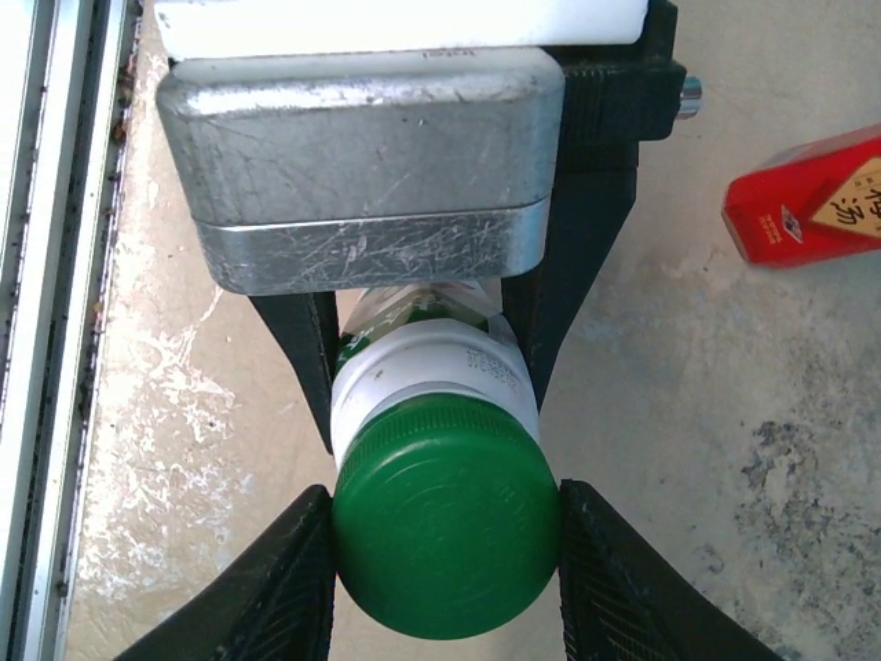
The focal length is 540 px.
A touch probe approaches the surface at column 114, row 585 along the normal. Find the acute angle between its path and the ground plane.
90 deg

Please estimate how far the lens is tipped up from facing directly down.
12 deg

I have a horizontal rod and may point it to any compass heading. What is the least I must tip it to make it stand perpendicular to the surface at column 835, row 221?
1 deg

